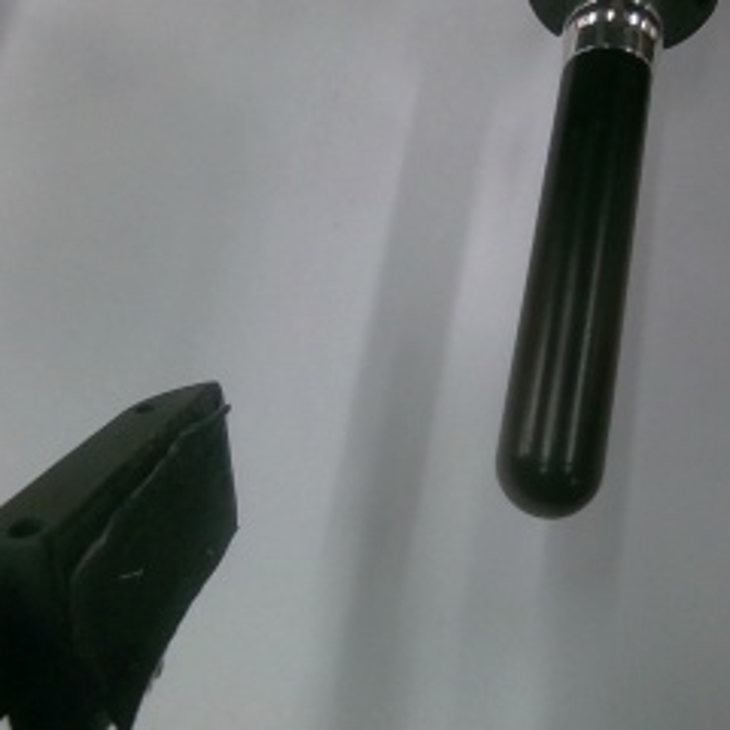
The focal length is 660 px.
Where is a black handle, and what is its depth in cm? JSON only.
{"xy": [555, 439], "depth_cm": 9.9}
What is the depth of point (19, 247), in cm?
17.2
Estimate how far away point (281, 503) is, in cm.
15.5
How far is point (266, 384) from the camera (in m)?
0.162
